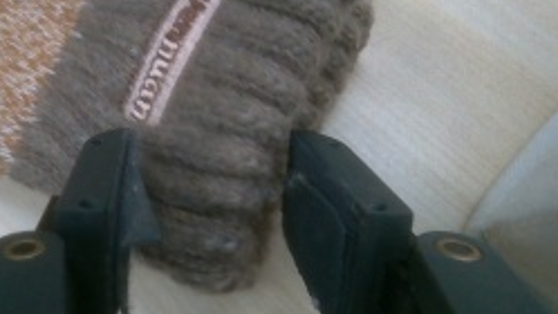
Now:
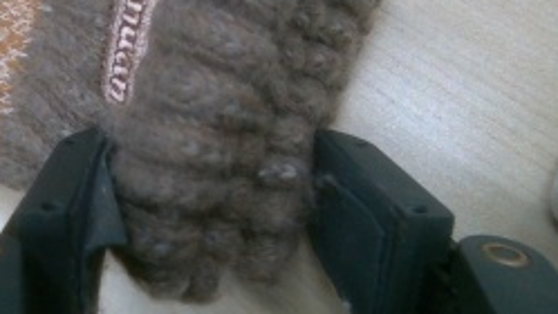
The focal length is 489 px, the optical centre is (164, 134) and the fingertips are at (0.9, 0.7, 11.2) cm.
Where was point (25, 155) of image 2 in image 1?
[43, 160]
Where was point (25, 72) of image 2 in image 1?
[51, 87]
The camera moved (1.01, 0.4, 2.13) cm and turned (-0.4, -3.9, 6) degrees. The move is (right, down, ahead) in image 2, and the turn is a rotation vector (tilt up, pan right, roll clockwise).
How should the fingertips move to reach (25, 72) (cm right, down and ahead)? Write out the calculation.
Same point in image 1: (51, 87)
Lens distortion: small
Corrected for the turn = (51, 87) rotated by (0.4, 3.9, -6) degrees = (81, 94)
Parallax in x = 81 - 25 = 56 px
Pixels from centre = 81 - 164 = -83 px
Depth = (focal length * move right - pixels from centre * move ahead) / parallax = (489 * 1.01 - (-83) * 2.13) / 56 = (493.89 - (-176.79)) / 56 = 670.68 / 56 = 12.0 cm
Right of the camera = (x - centre x) * depth / focal length = (25 - 164) * 12.0 / 489 = -3.4 cm
Down from the camera = (y - centre y) * depth / focal length = (72 - 134) * 12.0 / 489 = -1.5 cm
From the fingertips = (right, down, depth) - fingertips = (-3.4, -1.5, 12.0) - (0.9, 0.7, 11.2) = (-4.3, -2.2, 0.8) cm
Would closing now pinch that exact spot? maybe
